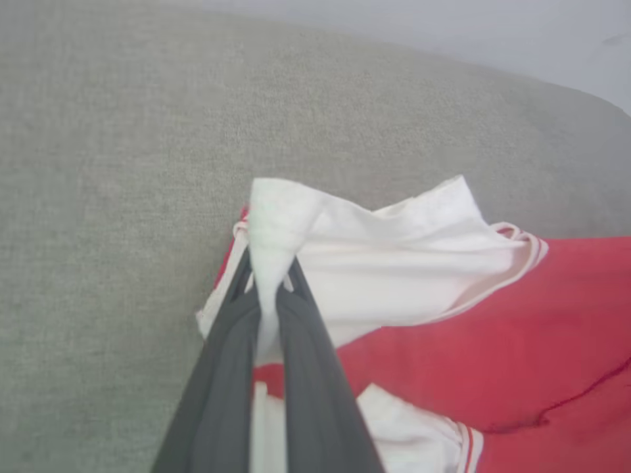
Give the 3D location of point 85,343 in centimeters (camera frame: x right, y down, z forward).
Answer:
(-11.4, 5.3, 15.0)

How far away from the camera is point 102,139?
193 mm

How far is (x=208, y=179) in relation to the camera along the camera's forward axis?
0.21m

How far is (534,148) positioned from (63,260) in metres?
0.43

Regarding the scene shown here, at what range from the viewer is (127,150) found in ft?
0.64

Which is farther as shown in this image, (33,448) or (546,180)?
(546,180)

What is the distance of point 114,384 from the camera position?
149 mm

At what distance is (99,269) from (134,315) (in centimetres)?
3.2

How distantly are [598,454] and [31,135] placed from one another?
16.70 inches

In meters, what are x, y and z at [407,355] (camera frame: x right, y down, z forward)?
(0.056, 0.074, 0.208)

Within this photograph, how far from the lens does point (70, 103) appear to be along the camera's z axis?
7.70 inches

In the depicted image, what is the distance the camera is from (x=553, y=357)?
0.26 metres

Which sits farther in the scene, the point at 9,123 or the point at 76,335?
the point at 9,123

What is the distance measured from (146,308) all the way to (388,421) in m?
0.14

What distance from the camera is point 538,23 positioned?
1.860 ft

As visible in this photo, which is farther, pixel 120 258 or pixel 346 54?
pixel 346 54

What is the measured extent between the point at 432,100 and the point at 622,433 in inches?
12.30

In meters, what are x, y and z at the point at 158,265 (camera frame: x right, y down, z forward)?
(-0.089, 0.016, 0.176)

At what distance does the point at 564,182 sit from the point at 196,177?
1.218 ft

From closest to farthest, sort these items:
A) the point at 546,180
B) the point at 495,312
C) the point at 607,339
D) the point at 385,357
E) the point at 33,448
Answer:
the point at 33,448
the point at 385,357
the point at 495,312
the point at 607,339
the point at 546,180

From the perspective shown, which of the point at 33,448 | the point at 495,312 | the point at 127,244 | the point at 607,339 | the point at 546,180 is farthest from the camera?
the point at 546,180

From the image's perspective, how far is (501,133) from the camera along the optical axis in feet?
1.15

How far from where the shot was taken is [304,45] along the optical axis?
0.31m
